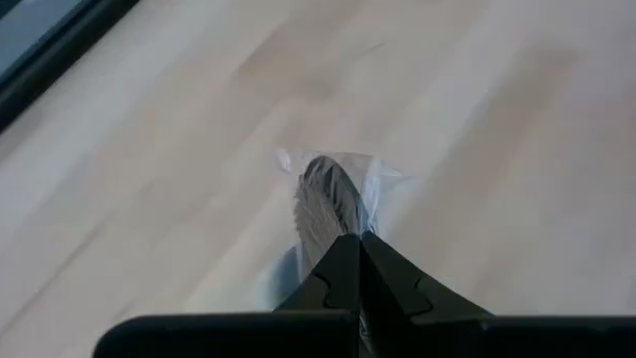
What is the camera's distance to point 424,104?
289 mm

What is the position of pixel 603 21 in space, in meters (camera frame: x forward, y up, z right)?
(0.310, 0.148, 0.268)

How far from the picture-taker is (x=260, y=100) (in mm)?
287

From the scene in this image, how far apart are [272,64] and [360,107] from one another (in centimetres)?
8.6

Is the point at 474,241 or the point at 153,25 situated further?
the point at 153,25

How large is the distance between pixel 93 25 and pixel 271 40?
149 mm

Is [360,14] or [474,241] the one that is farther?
[360,14]

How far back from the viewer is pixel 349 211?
105 millimetres

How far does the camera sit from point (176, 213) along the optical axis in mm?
266

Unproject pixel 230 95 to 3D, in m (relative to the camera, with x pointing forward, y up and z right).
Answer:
(0.287, 0.071, -0.074)

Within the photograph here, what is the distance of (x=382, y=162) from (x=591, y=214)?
0.180 meters

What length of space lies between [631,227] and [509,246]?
107mm

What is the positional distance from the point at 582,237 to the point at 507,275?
73 mm

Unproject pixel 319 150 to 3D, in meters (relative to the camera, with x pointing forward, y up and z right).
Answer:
(0.279, 0.023, 0.001)

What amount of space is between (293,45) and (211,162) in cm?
12.5

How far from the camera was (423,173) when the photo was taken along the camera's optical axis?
27.7cm

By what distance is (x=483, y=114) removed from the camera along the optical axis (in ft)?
0.948

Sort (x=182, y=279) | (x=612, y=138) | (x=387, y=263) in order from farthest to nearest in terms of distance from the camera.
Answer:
(x=612, y=138) > (x=182, y=279) > (x=387, y=263)

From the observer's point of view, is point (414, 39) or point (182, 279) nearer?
point (182, 279)

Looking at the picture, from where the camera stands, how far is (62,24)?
0.277m

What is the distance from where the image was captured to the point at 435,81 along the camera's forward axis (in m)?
0.294

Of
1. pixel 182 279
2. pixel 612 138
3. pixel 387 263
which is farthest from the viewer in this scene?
pixel 612 138

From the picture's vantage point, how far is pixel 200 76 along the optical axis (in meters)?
0.290
